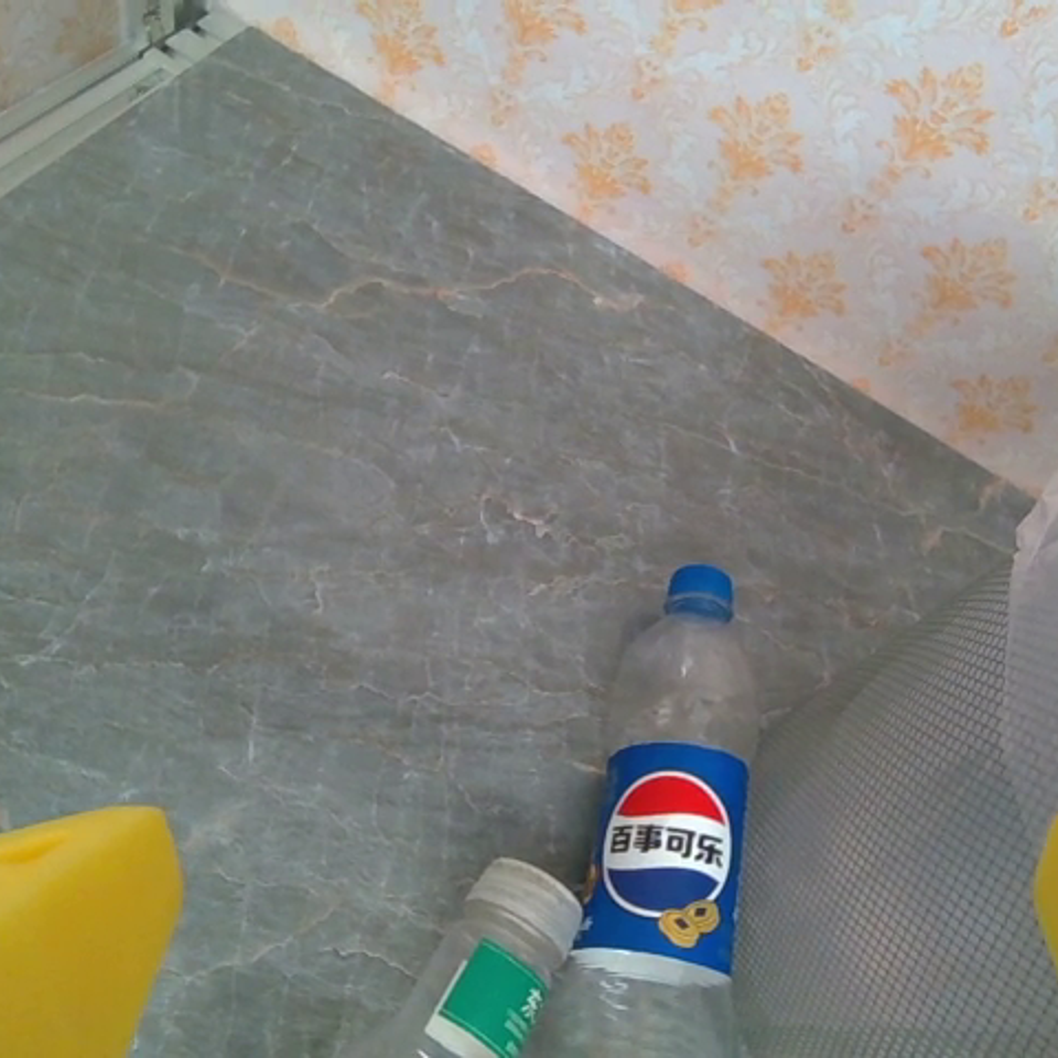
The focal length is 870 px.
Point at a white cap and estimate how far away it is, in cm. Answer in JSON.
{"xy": [514, 887], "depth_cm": 30.1}
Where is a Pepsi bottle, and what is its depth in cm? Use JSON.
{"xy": [642, 992], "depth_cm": 33.6}
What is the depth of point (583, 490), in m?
0.445
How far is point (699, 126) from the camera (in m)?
0.485
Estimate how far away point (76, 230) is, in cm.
40.7
